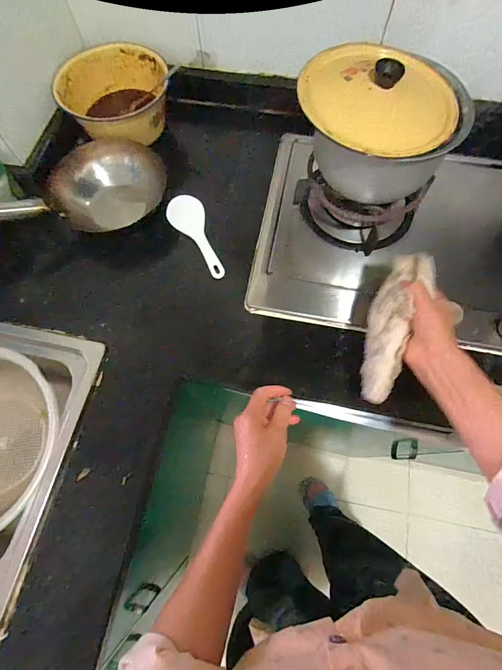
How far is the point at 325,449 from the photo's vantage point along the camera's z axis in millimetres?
1191

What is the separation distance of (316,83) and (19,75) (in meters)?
0.509

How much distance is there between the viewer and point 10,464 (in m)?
0.590

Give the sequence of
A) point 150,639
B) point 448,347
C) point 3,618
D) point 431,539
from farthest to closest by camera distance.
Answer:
point 431,539 > point 3,618 > point 448,347 > point 150,639

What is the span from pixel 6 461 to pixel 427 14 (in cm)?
103.8

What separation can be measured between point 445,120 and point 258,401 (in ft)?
1.441

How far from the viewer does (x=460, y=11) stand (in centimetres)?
57.6

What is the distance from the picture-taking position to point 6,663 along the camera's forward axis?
40.7cm

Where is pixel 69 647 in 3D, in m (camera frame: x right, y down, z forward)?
(-0.224, 0.384, 0.425)

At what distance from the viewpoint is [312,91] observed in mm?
454

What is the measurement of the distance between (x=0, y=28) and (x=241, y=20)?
40.1 centimetres

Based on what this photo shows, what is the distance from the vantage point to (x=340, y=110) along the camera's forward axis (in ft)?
1.421

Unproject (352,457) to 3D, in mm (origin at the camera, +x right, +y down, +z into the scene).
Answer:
(342, 414, 1166)

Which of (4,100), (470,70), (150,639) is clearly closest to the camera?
(150,639)

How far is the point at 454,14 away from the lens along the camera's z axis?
1.902 feet

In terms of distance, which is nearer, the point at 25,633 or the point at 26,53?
the point at 25,633

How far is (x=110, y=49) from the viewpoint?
0.675 meters

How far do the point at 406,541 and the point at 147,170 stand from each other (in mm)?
1232

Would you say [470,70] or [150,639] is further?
[470,70]

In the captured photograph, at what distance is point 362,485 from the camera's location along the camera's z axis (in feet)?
3.756

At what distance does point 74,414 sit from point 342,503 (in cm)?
92.7

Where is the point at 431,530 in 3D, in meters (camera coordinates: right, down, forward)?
(0.543, 0.588, 1.043)

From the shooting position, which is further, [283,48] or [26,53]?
[283,48]
